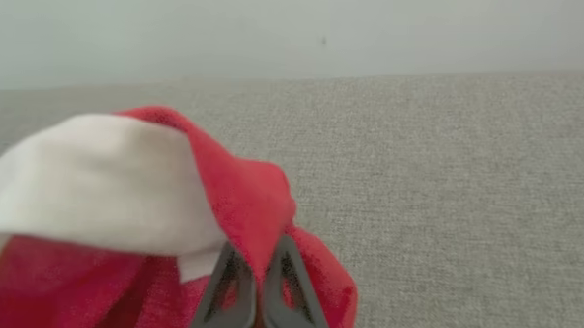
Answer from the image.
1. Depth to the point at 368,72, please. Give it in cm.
55.9 centimetres
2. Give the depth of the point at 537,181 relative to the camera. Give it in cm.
19.4 centimetres
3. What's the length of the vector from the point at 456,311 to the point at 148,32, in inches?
20.2 inches
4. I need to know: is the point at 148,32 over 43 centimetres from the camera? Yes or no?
yes
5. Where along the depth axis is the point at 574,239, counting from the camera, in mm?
169 millimetres
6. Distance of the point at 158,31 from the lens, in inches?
22.2 inches
